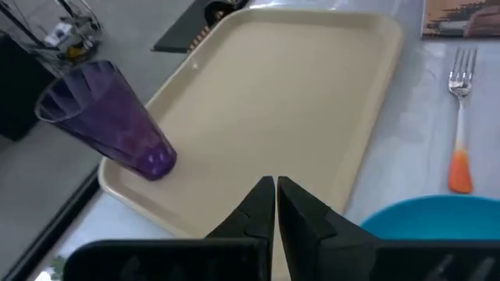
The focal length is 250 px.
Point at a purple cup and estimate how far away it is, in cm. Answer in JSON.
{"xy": [103, 101], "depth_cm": 25.6}
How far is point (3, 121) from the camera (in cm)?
209.3
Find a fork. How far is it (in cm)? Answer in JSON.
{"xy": [466, 55], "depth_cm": 35.5}
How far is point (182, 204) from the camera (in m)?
0.35
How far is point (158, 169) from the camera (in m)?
0.36
